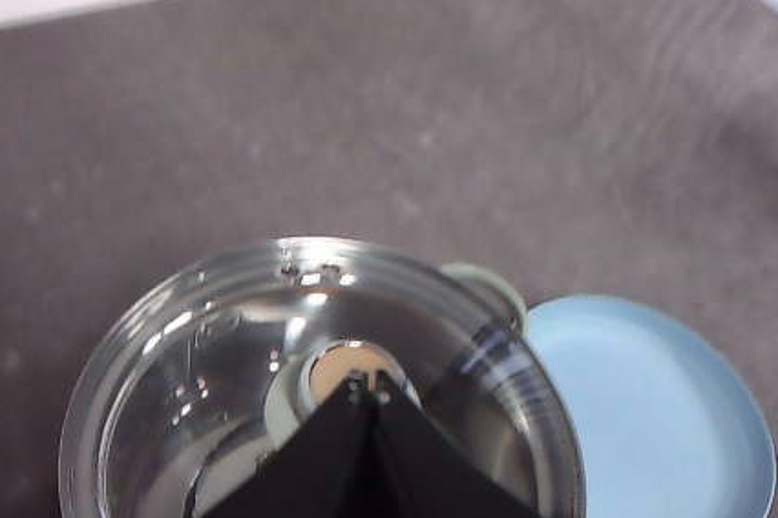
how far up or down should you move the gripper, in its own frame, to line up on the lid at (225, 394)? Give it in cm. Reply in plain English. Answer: The TCP, moving up or down in the gripper frame to center on the lid at (225, 394), needs to go 17cm down.
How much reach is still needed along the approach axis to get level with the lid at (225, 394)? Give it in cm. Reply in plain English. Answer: To be level with the lid at (225, 394), the gripper must still advance 28cm.
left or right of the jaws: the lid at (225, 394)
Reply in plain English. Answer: For alignment with the lid at (225, 394), the direction of travel is left.
